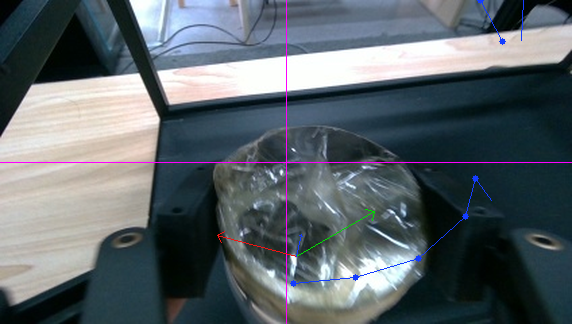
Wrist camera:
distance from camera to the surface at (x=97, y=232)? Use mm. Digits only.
196

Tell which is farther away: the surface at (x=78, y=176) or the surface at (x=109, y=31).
surface at (x=109, y=31)

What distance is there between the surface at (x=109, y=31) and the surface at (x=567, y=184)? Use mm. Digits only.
1609

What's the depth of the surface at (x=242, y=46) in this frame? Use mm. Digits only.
1506

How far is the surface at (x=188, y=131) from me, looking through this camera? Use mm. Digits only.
235

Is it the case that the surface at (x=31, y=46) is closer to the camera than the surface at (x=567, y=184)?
Yep.

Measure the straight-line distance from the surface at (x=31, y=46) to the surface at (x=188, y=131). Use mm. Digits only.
145

